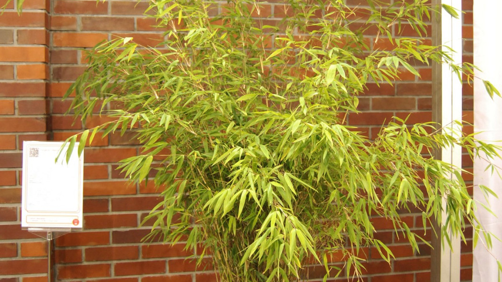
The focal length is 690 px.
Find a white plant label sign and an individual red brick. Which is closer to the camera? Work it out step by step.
White plant label sign: pixel (51, 186), depth: about 235.4 cm
Individual red brick: pixel (94, 141), depth: about 272.7 cm
Compare the depths: 235.4 < 272.7
Answer: white plant label sign
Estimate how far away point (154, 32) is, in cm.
275.6
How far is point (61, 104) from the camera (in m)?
2.712
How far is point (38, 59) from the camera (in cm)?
262.5
